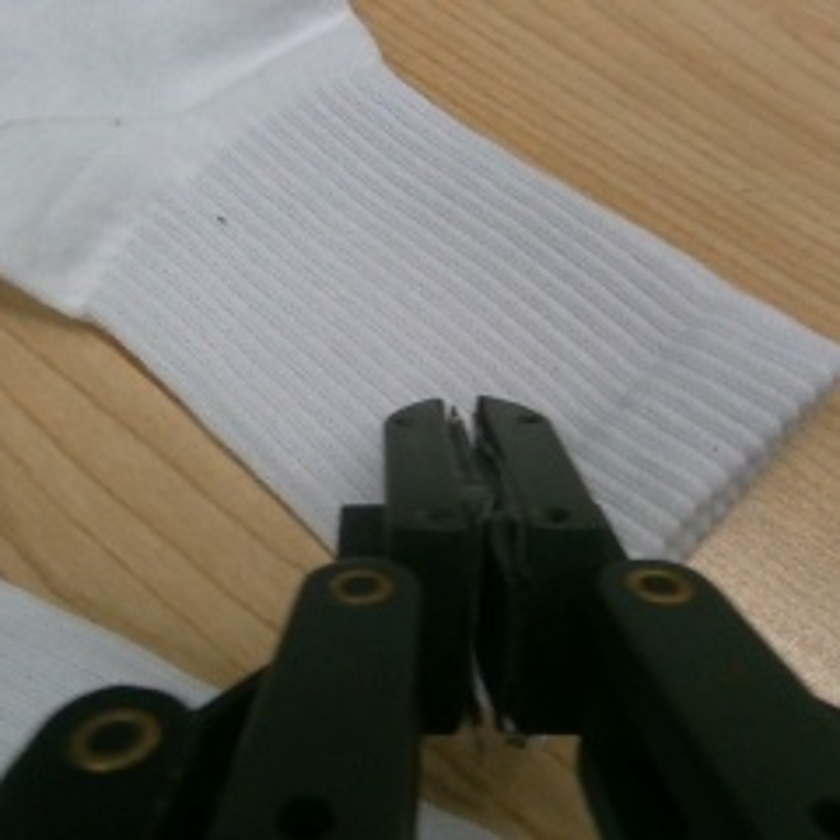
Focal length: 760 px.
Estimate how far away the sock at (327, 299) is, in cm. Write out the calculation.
True size ≈ 7.2 cm
Edge pixels: (229, 443), (451, 120)
Size in the image = sqrt((451 - 229)^2 + (443 - 120)^2) = 392 px
Depth = focal length * true size / size in the image = 760 * 7.2 / 392 = 14.0 cm
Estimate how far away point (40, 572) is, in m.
0.121
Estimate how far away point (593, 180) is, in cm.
13.4
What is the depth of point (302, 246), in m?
0.136
